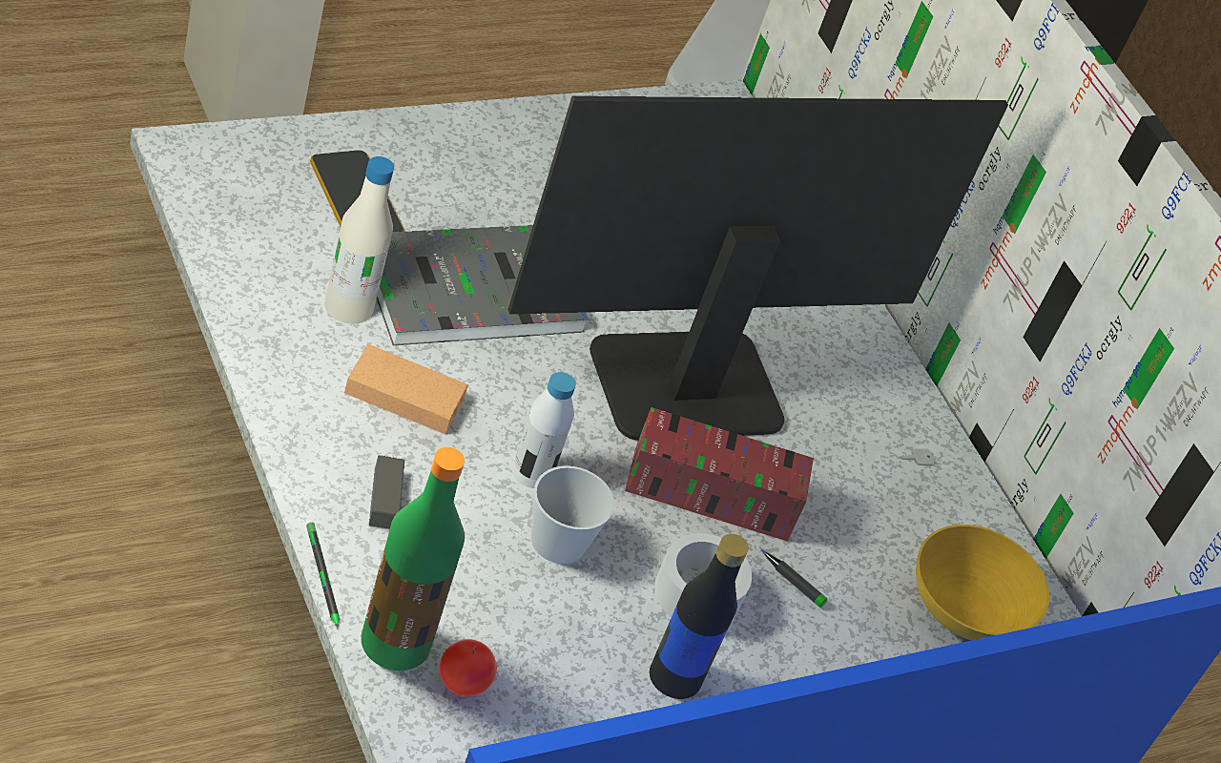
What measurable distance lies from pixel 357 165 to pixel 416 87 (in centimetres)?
124.9

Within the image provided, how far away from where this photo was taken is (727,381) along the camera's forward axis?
2.77m

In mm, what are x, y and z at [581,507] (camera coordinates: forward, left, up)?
(2535, 33, -144)

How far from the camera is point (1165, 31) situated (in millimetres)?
3711

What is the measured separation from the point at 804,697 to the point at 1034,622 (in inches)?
20.42

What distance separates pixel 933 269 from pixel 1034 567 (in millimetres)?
442

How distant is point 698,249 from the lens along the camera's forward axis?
8.411 feet

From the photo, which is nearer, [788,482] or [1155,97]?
[788,482]

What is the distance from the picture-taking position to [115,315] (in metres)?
3.53

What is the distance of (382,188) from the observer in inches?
100.56

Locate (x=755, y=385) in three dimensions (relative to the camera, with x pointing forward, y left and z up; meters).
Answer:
(2.771, -0.179, -0.005)

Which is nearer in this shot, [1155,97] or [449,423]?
[449,423]

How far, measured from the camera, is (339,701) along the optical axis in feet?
10.28

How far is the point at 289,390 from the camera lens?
2.59 m

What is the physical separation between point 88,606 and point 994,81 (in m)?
1.45

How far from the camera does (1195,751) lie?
11.346 ft
